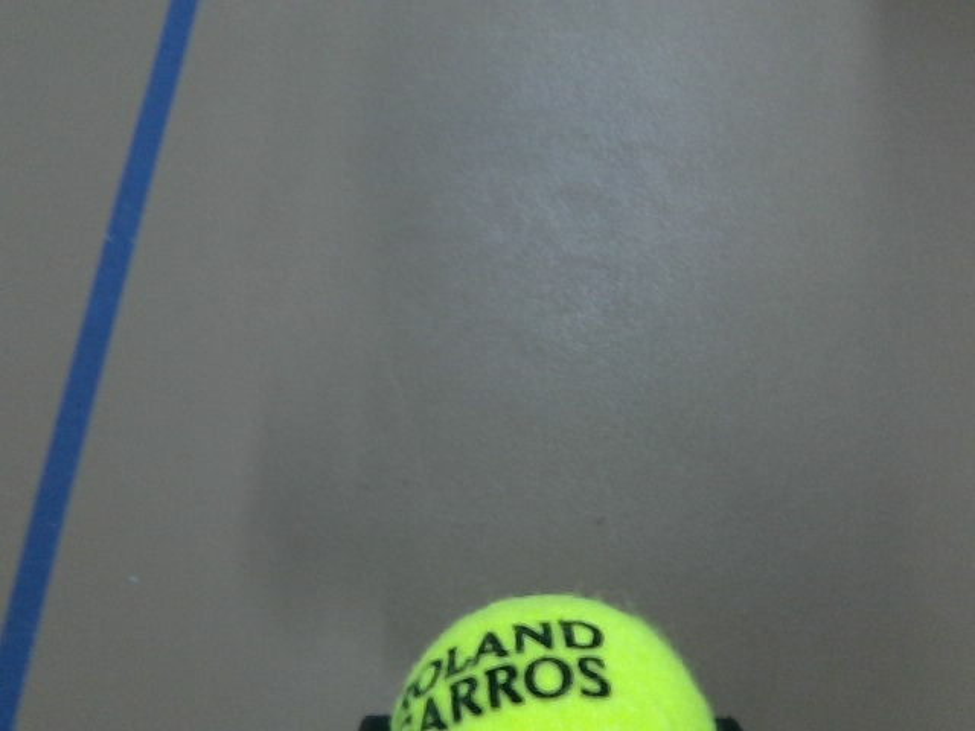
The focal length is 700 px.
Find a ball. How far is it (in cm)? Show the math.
Pixel: (546, 661)
Edge pixels: (416, 663), (683, 663)
Span in the image = 683 - 416 = 267 px
Real span ~ 5.2 cm
Distance = focal length * real span / span in the image = 700 * 5.2 / 267 = 13.6 cm
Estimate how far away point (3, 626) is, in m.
0.196
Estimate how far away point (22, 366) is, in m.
0.215
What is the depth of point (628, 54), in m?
0.236
